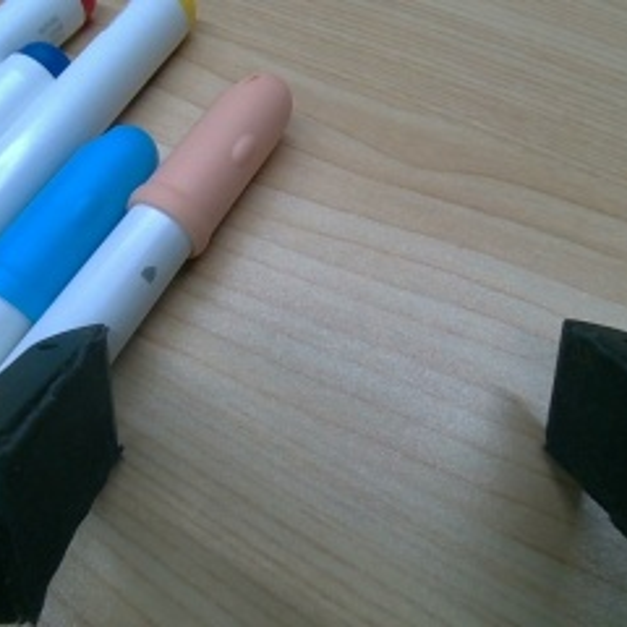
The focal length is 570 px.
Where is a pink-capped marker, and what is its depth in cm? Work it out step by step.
Location: (228, 144)
Opposite edges: (129, 214), (184, 257)
Size in pixels = sqrt((184 - 129)^2 + (257 - 214)^2) = 70 px
Real size ≈ 1.3 cm
Depth = focal length * real size / size in pixels = 570 * 1.3 / 70 = 10.6 cm
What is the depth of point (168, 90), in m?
0.145
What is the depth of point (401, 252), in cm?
12.1
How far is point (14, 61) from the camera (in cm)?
12.1
